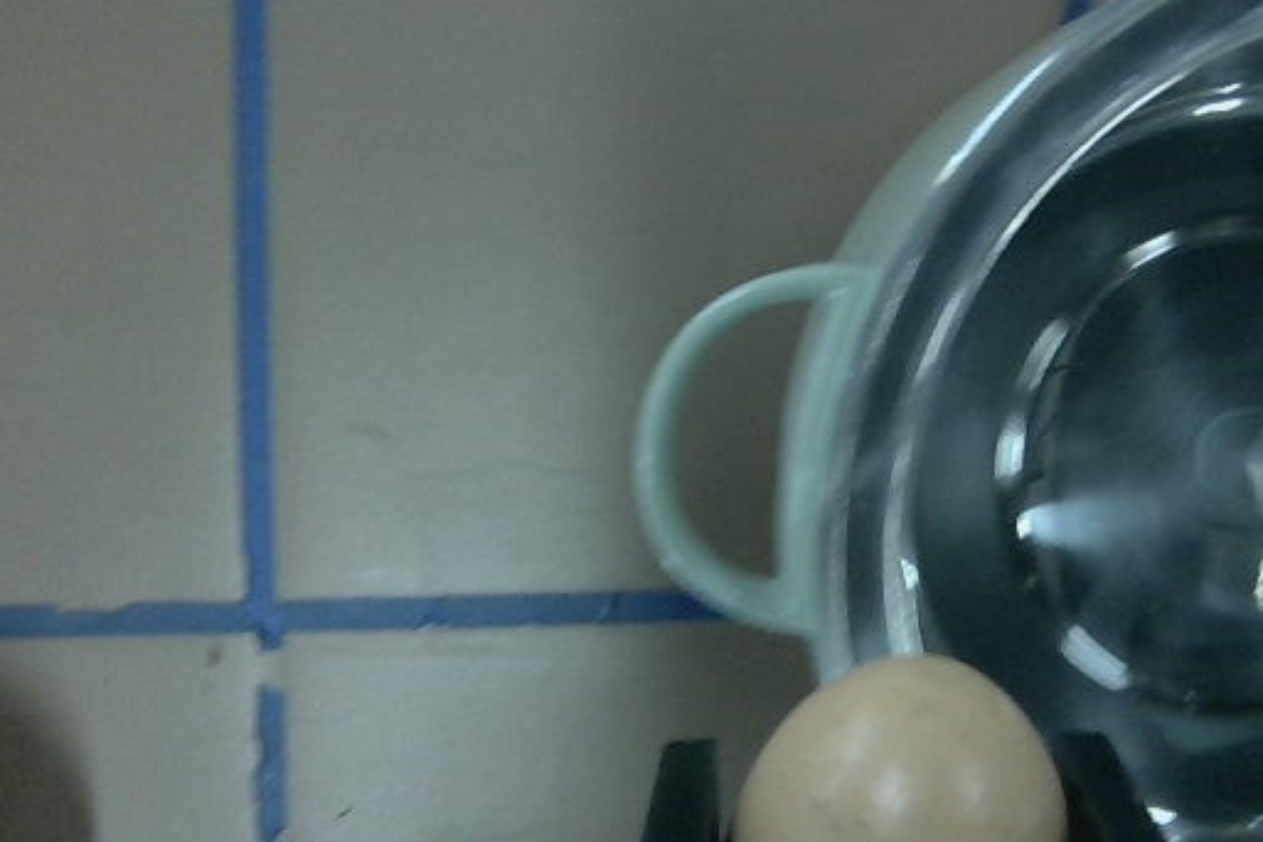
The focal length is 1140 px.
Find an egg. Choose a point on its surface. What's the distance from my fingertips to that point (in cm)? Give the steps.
Where the fingertips would meet: at (882, 809), depth ≈ 16.0 cm
Egg: at (899, 825), depth ≈ 12.7 cm
Ahead = object depth - fingertip depth = 12.7 - 16.0 = -3.3 cm
Right of the fingertips ≈ -0.1 cm
Down from the fingertips ≈ -1.0 cm
Straight-line distance = sqrt(ahead^2 + right^2 + down^2) = sqrt((-3.3)^2 + (-0.1)^2 + (-1.0)^2) = 3.4 cm
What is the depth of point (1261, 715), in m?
0.310
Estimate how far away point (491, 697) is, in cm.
32.9
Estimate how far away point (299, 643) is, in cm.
32.6
